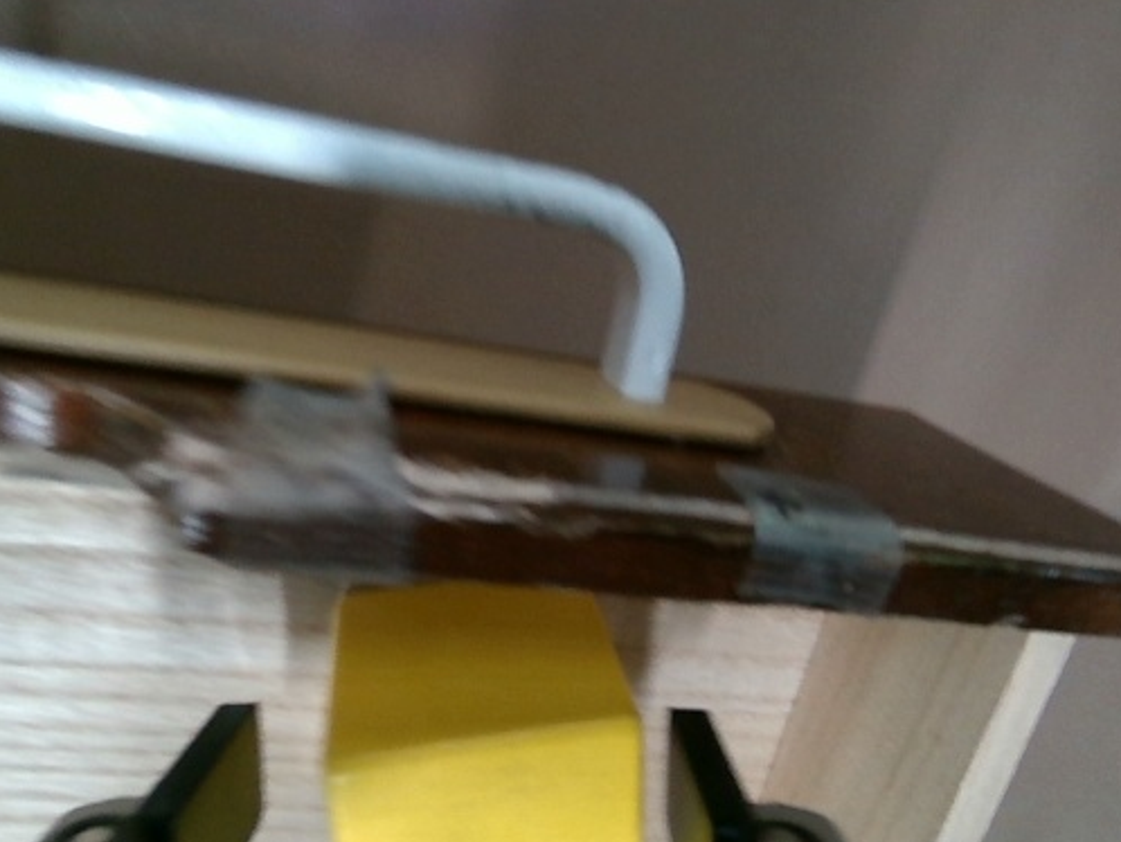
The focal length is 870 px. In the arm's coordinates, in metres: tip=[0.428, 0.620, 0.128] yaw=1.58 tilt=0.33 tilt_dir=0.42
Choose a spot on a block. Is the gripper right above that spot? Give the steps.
Block: at (478, 775)
Spot straight below the gripper: (470, 746)
Gap right in the picture: about 0.000 m
Gap up in the picture: about 0.015 m, after correcting for the viewing angle (in raw pixels, the point is below the landing spot)
Picture right, in the arm's axes = (cos(yaw), sin(yaw)) = (cos(1.58), sin(1.58)) = (-0.009, 1.000)
Picture up, in the arm's axes = (-sin(yaw), cos(yaw)) = (-1.000, -0.009)
Move = gap right * picture right + gap up * picture up = 0.000 * (-0.009, 1.000) + 0.015 * (-1.000, -0.009) = (-0.015, 0.000) m
Target = tip + move = (0.428, 0.620) + (-0.015, 0.000) = (0.413, 0.620) m
Length of the move = sqrt((-0.015)^2 + 0.000^2) = 0.015 m
Lined up (within 0.02 m)? 0.015 < 0.02, so yes
